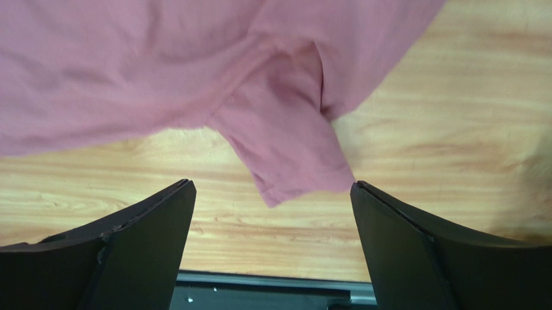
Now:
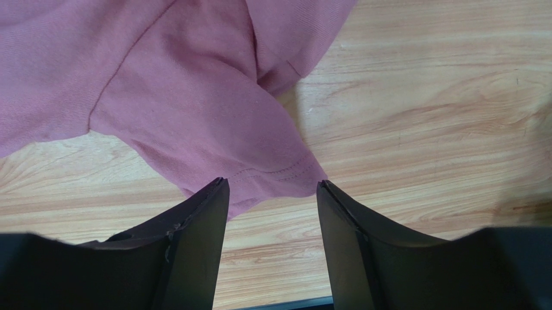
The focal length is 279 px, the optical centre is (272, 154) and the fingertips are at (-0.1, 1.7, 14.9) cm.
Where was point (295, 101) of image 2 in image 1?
[342, 127]
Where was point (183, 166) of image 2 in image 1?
[259, 159]
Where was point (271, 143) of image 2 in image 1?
[322, 152]
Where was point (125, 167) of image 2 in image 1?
[219, 153]
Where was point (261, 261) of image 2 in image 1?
[295, 241]
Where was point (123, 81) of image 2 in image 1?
[236, 99]
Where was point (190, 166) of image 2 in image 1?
[264, 159]
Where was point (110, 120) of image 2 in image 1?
[221, 121]
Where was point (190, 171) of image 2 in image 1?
[263, 162]
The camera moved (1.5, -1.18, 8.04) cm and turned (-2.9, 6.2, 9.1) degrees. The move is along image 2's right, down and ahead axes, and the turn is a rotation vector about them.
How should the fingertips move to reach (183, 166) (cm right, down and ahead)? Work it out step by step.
Same point in image 1: (259, 159)
Lens distortion: small
Without the rotation = (259, 159) rotated by (2.9, -6.2, -9.1) degrees = (228, 149)
Disparity in x = 228 - 183 = 45 px
Pixels from centre = 228 - 272 = -44 px
Depth = (focal length * move right - pixels from centre * move ahead) / disparity = (279 * 1.5 - (-44) * 8.04) / 45 = (418.5 - (-353.76)) / 45 = 772.26 / 45 = 17.2 cm
Right of the camera = (x - centre x) * depth / focal length = (183 - 272) * 17.2 / 279 = -5.5 cm
Down from the camera = (y - centre y) * depth / focal length = (166 - 154) * 17.2 / 279 = 0.7 cm
From the fingertips = (right, down, depth) - fingertips = (-5.5, 0.7, 17.2) - (-0.1, 1.7, 14.9) = (-5.4, -1.0, 2.3) cm
If I closed now, would that point be between the fingertips? no
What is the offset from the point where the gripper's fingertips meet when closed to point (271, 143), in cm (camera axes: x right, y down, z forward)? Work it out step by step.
Same point in image 1: (322, 152)
Lens distortion: small
Without the rotation = (322, 152) rotated by (2.9, -6.2, -9.1) degrees = (289, 133)
Disparity in x = 289 - 271 = 18 px
Pixels from centre = 289 - 272 = 17 px
Depth = (focal length * move right - pixels from centre * move ahead) / disparity = (279 * 1.5 - 17 * 8.04) / 18 = (418.5 - 136.68) / 18 = 281.82 / 18 = 15.7 cm
Right of the camera = (x - centre x) * depth / focal length = (271 - 272) * 15.7 / 279 = -0.1 cm
Down from the camera = (y - centre y) * depth / focal length = (143 - 154) * 15.7 / 279 = -0.6 cm
From the fingertips = (right, down, depth) - fingertips = (-0.1, -0.6, 15.7) - (-0.1, 1.7, 14.9) = (0.0, -2.3, 0.8) cm
If I closed now, would that point be between the fingertips? no
